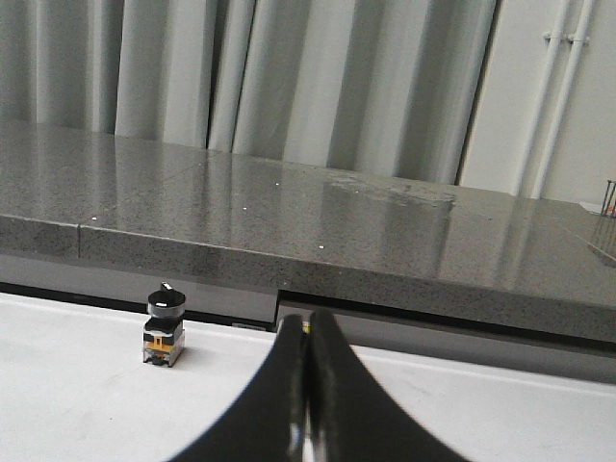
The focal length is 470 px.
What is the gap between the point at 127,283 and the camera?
54.0cm

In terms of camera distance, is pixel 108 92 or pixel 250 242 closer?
pixel 250 242

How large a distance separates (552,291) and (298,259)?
281 millimetres

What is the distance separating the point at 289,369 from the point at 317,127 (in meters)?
1.077

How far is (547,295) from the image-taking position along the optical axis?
51.1cm

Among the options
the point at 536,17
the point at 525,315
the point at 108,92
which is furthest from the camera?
the point at 108,92

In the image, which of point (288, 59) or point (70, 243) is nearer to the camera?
point (70, 243)

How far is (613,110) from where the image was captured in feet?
3.440

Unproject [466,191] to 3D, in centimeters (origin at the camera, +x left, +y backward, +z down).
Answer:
(-36.7, -108.2, -6.5)

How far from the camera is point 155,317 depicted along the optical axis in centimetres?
44.2

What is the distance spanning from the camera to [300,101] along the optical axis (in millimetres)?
1139

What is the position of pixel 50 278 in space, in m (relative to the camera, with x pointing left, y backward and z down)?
(0.291, -0.547, 0.067)

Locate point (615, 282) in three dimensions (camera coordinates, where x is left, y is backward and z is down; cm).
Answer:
(-38.2, -58.8, 7.7)

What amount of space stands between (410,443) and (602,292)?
58.1cm

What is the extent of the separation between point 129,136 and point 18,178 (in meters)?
0.502

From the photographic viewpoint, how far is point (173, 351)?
1.491 feet

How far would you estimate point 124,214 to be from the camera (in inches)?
22.89

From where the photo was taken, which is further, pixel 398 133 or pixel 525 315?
pixel 398 133

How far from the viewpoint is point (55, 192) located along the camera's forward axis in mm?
633

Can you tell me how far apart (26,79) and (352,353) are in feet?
4.278

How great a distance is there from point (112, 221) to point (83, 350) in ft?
0.496

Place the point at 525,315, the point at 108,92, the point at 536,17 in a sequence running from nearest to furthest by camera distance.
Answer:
the point at 525,315
the point at 536,17
the point at 108,92

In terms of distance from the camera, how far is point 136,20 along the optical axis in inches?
41.92
